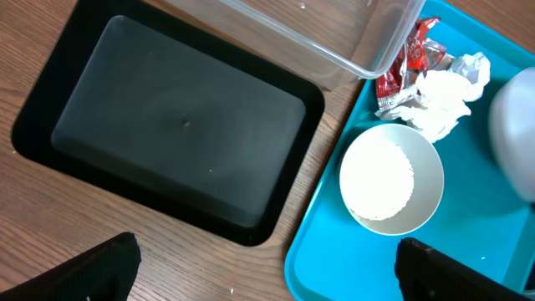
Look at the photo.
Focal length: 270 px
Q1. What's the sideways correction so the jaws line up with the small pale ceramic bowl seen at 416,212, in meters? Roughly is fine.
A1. 0.17 to the right

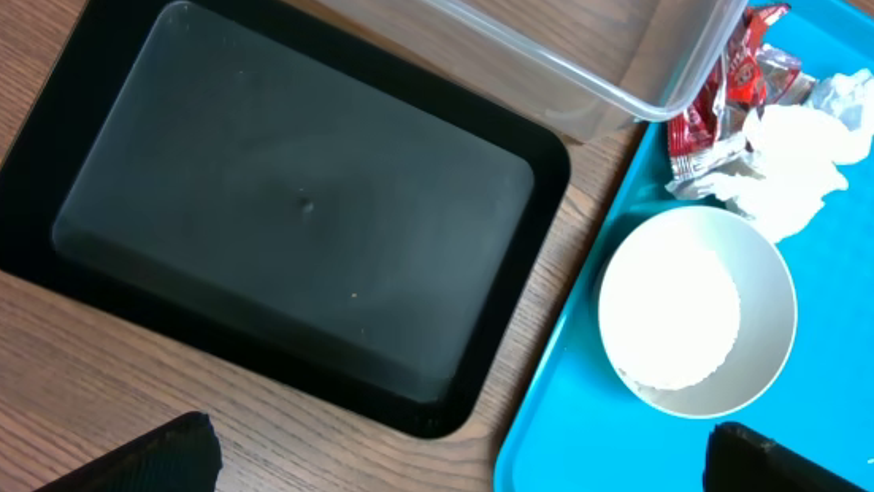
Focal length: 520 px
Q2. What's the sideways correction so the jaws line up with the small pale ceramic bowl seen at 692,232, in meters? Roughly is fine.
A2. 0.14 to the right

